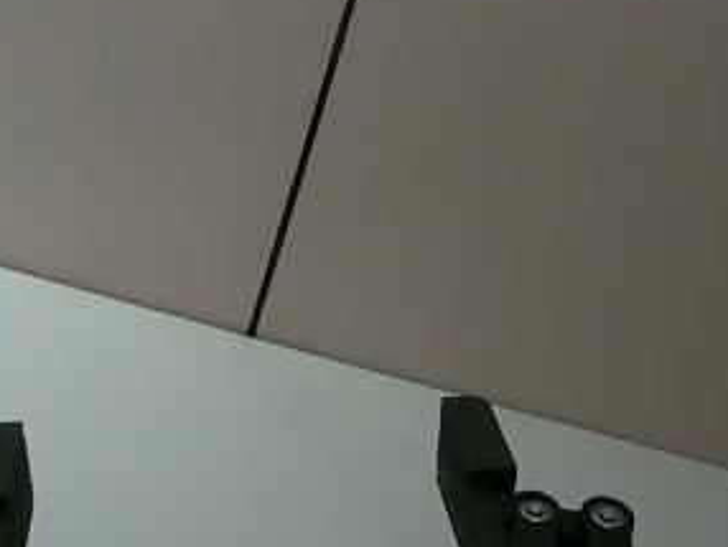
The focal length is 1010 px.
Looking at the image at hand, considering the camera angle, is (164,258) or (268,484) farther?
(164,258)

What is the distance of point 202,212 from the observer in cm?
49.3

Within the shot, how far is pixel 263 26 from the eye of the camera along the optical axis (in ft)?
1.436

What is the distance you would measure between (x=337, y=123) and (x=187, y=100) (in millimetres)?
71

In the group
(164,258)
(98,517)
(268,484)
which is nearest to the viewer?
(98,517)

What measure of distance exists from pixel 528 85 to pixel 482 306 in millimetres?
120

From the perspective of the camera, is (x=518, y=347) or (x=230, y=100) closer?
(x=230, y=100)

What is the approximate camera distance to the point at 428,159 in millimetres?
472

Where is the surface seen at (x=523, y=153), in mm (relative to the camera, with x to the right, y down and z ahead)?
(71, -55, 468)

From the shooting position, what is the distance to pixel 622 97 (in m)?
0.451

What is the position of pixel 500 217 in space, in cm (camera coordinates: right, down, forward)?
(6.3, -2.7, 48.8)

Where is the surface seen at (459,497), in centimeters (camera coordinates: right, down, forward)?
(1.4, 3.5, 16.9)

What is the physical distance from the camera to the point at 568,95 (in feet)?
1.479

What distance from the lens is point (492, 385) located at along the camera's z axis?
544 millimetres

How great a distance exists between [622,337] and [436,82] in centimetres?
16.4

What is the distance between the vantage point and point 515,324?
20.53 inches

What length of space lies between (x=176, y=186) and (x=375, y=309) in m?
0.118

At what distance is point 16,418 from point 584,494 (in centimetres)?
27.3

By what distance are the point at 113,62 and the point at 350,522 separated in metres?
0.232

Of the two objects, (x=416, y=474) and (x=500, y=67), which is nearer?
(x=500, y=67)

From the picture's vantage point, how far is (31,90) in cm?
45.9

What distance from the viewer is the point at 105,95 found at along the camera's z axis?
0.459 meters

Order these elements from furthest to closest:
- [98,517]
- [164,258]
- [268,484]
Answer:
[164,258]
[268,484]
[98,517]
